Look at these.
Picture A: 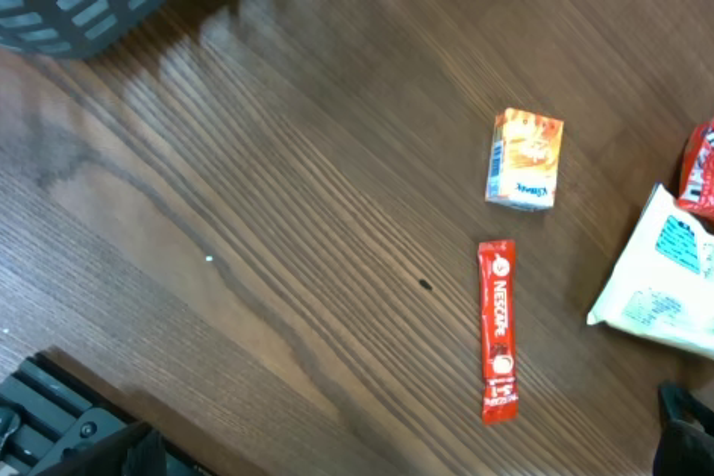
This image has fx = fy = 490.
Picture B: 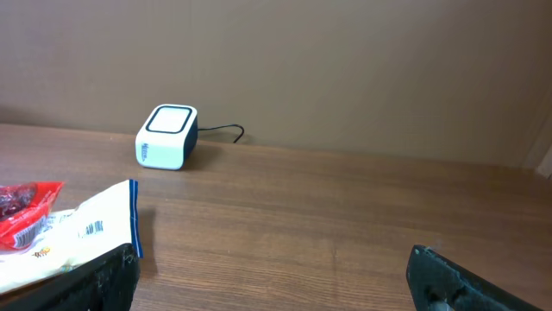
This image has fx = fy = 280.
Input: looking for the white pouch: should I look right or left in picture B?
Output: Left
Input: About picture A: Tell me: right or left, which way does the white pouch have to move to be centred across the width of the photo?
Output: Left
